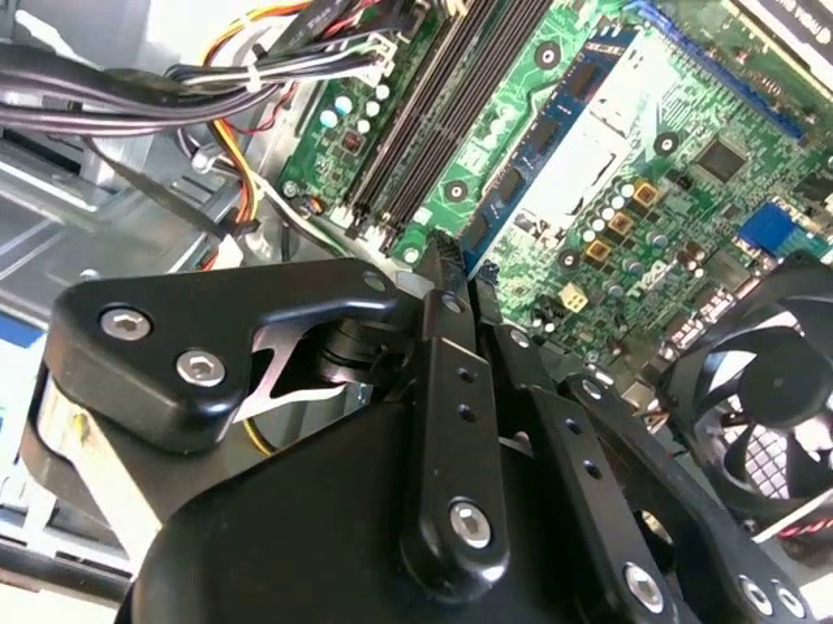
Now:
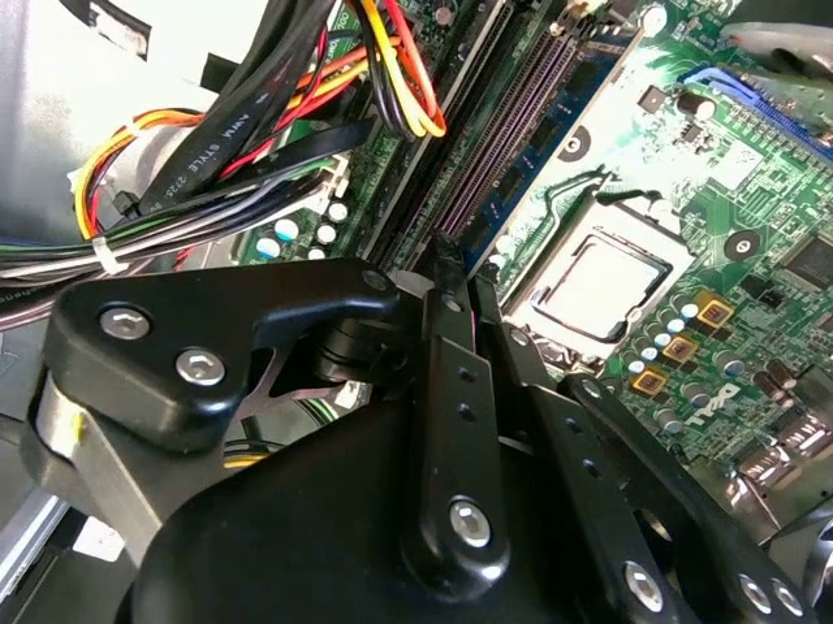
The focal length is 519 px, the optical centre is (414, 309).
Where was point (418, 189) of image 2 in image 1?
[438, 82]
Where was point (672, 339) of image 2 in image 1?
[615, 214]
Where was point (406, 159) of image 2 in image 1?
[434, 51]
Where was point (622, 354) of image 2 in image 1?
[579, 229]
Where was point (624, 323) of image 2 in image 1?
[580, 199]
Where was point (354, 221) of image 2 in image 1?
[391, 107]
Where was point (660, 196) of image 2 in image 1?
[608, 102]
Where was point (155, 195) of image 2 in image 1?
[280, 45]
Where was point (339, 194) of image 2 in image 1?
[386, 74]
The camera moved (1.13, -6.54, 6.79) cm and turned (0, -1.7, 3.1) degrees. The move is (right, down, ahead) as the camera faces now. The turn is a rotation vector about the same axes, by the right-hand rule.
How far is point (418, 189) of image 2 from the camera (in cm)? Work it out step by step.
Same point in image 1: (438, 82)
Lens distortion: small
Corrected for the turn = (438, 82) rotated by (0, 1.7, -3.1) degrees = (441, 80)
Parallax in y = 80 − 189 = -109 px
Pixels from centre = 80 − 309 = -229 px
Depth = (focal length × move down − pixels from centre × move ahead) ÷ parallax = (519 × (-6.54) − (-229) × 6.79) ÷ (-109) = (-3394.26 − (-1554.91)) ÷ (-109) = -1839.35 ÷ (-109) = 16.9 cm
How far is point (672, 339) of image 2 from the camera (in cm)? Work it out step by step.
Same point in image 1: (615, 214)
Lens distortion: small
Corrected for the turn = (615, 214) rotated by (0, 1.7, -3.1) degrees = (627, 202)
Parallax in y = 202 − 339 = -137 px
Pixels from centre = 202 − 309 = -107 px
Depth = (focal length × move down − pixels from centre × move ahead) ÷ parallax = (519 × (-6.54) − (-107) × 6.79) ÷ (-137) = (-3394.26 − (-726.53)) ÷ (-137) = -2667.73 ÷ (-137) = 19.5 cm
